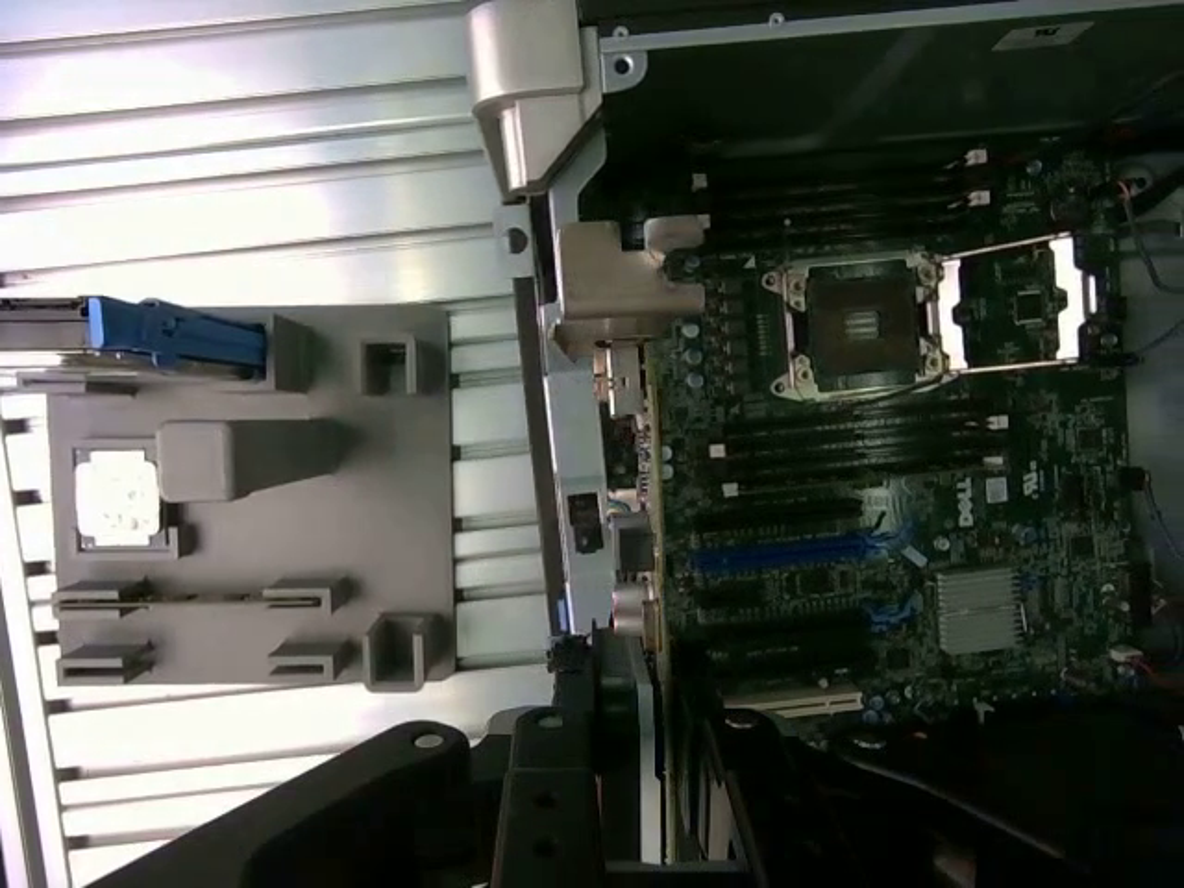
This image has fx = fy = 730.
Q: gripper aperture needed for the CPU socket near x=861, y=315?
A: ~80 mm.
Q: If I'm looking through this camera, how far away is the CPU socket near x=861, y=315?
A: ~382 mm.
Q: Camera-to-motherboard near x=885, y=480 range?
A: ~388 mm.
